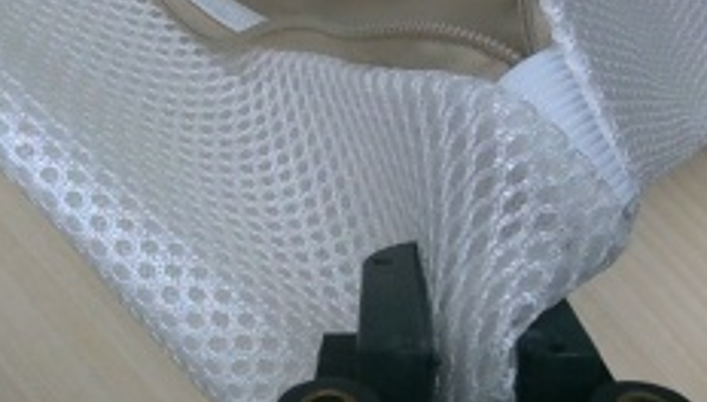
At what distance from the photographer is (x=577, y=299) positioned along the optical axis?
288 mm

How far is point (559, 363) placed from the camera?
0.07 meters

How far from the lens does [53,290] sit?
260mm

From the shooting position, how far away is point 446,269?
0.09 m

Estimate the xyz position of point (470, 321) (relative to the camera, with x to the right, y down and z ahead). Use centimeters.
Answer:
(1.6, 1.6, 8.5)

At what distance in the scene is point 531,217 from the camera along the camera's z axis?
0.295 feet

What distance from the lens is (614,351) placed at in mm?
284

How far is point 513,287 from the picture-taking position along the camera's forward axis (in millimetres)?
86

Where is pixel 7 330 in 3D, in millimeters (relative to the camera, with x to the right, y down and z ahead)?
(-132, 50, 256)

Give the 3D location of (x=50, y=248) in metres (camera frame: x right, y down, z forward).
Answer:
(-0.118, 0.019, 0.263)

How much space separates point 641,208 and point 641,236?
0.044ft

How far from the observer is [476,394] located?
0.08m

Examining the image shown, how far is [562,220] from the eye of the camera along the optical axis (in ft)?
0.30
